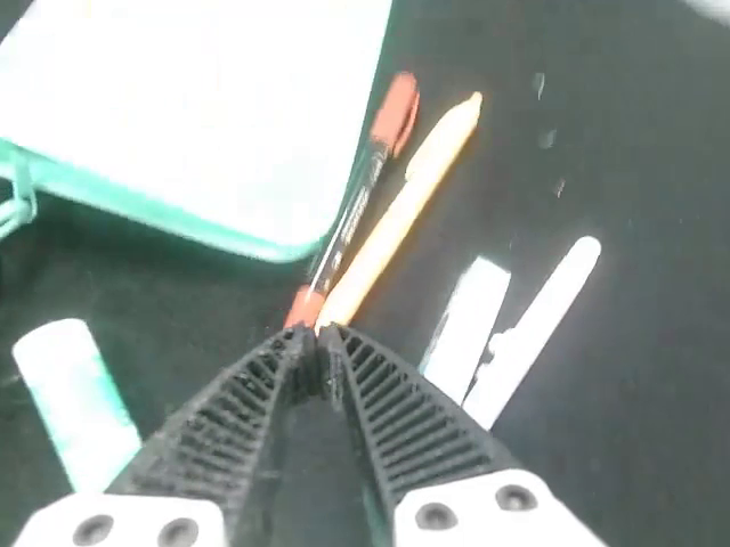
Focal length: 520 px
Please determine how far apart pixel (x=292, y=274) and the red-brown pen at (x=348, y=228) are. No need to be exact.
The distance of pixel (x=292, y=274) from the red-brown pen at (x=348, y=228) is about 3 cm.
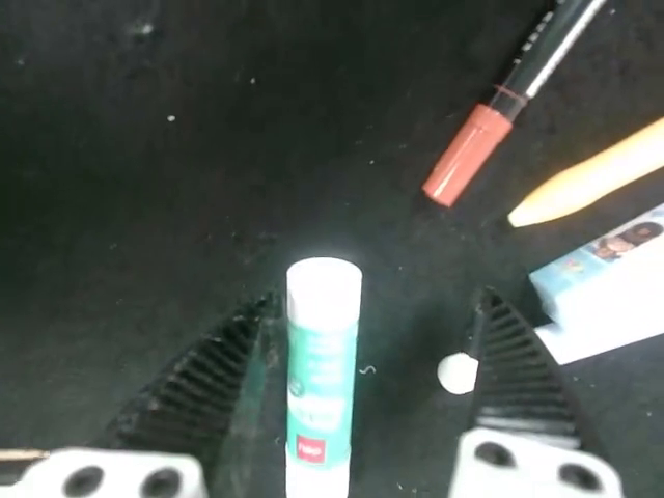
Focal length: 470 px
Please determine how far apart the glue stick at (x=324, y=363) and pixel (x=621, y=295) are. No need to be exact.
The distance of the glue stick at (x=324, y=363) from pixel (x=621, y=295) is about 8 cm.
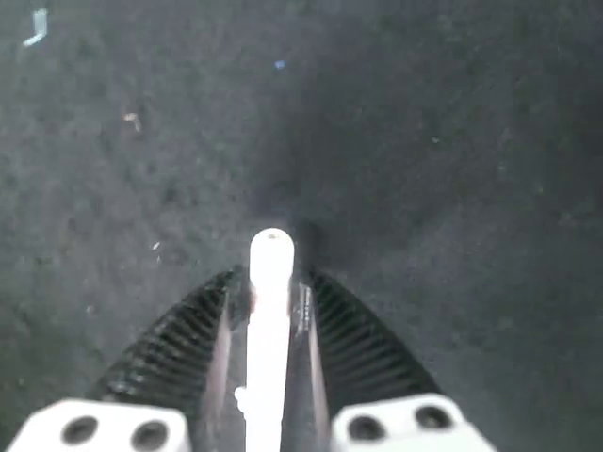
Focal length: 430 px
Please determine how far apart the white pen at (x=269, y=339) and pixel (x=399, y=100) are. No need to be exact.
The distance of the white pen at (x=269, y=339) from pixel (x=399, y=100) is about 8 cm.
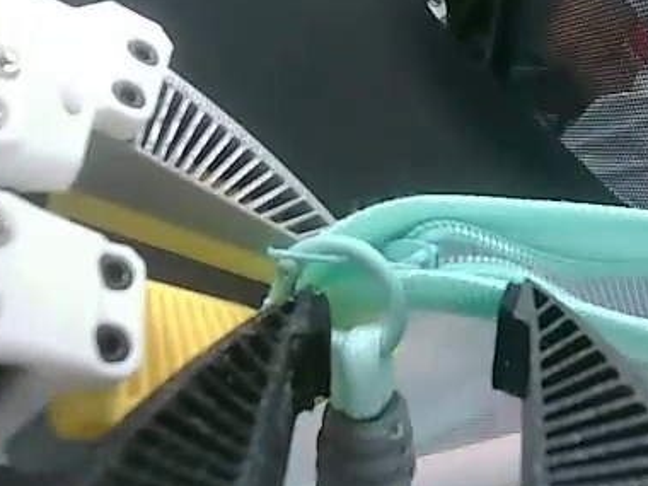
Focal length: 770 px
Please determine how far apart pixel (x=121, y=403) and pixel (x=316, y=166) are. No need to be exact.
The distance of pixel (x=121, y=403) from pixel (x=316, y=166) is about 38 cm.
